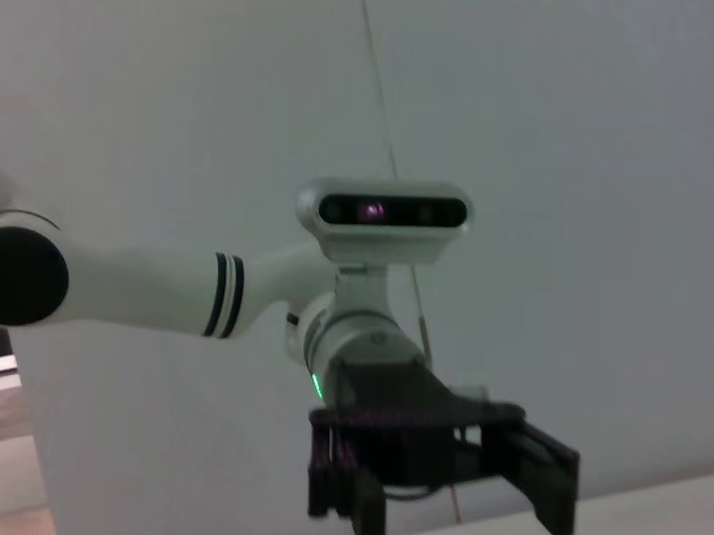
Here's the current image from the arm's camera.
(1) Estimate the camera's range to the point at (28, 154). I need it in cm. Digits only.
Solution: 75.4
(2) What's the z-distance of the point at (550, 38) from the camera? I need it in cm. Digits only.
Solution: 78.1
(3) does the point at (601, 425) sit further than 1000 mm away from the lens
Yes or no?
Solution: No.
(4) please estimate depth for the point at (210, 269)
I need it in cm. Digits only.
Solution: 53.2
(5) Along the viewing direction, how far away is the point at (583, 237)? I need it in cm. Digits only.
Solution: 80.4
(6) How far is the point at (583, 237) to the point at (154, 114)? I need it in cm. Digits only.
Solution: 43.9
